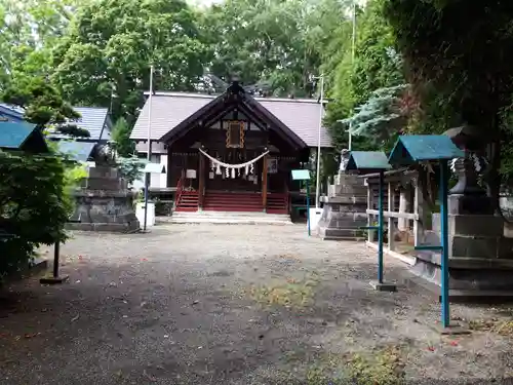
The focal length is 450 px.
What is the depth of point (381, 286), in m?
6.32
